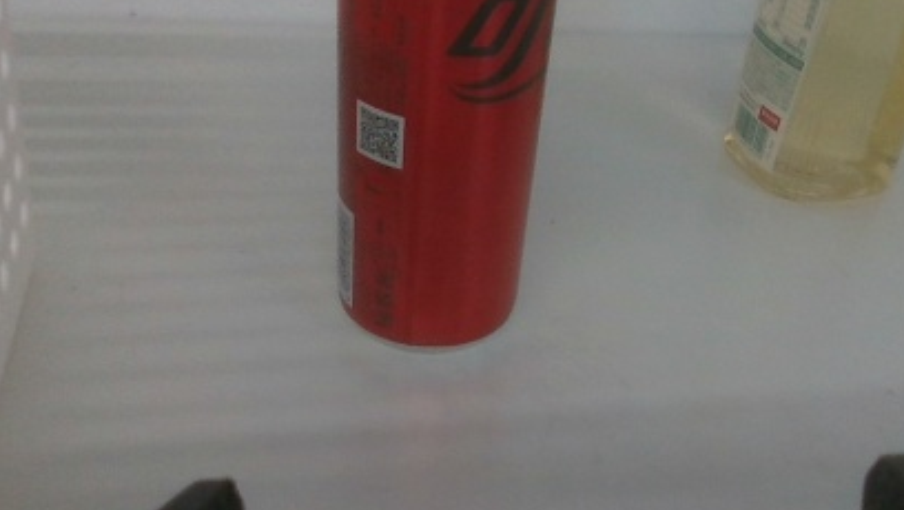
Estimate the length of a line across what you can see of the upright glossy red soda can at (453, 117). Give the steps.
Real size ≈ 5.3 cm
Endpoints: (340, 117), (539, 117)
Size in the image = 539 − 340 = 199 px
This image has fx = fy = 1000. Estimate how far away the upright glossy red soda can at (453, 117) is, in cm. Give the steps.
Distance = focal length × real size ÷ size in the image = 1000 × 5.3 ÷ 199 = 26.6 cm
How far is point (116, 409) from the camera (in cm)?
28.5
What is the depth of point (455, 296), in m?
0.298
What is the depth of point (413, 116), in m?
0.252
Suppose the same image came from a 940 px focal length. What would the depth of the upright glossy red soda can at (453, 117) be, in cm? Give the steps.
Distance = focal length × real size ÷ size in the image = 940 × 5.3 ÷ 199 = 25.0 cm
